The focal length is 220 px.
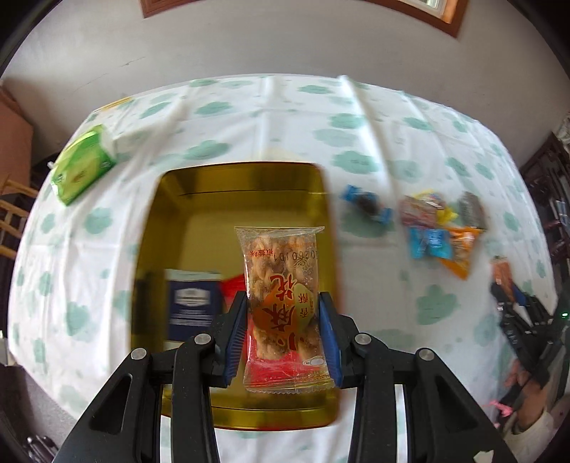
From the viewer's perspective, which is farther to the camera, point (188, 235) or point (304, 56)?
point (304, 56)

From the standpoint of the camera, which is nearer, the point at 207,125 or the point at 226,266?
the point at 226,266

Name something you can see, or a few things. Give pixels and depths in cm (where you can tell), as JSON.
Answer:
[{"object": "red pack", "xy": [233, 285]}, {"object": "navy cracker pack", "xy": [192, 302], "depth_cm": 18.5}, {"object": "open gold toffee tin", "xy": [238, 188], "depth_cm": 24.8}, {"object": "green tissue pack", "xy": [83, 164]}, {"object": "orange label", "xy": [281, 285], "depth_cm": 11.9}]

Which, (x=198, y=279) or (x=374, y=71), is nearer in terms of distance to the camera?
(x=198, y=279)

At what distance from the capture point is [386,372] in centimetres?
5.7

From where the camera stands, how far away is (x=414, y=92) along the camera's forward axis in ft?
2.851

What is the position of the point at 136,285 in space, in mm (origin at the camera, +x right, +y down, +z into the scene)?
(-132, 39, 163)

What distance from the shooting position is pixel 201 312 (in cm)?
18.3

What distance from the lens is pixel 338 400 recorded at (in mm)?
133

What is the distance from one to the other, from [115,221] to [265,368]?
277mm

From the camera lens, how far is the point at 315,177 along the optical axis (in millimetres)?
220

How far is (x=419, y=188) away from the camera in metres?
0.268

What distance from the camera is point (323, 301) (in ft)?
0.364

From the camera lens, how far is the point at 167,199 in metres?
0.224

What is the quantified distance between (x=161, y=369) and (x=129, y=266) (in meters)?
0.208

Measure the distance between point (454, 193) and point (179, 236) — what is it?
1.318 feet

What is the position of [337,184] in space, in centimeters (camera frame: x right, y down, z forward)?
(6.8, -7.2, 26.4)

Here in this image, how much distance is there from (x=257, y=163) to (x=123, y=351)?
0.844ft
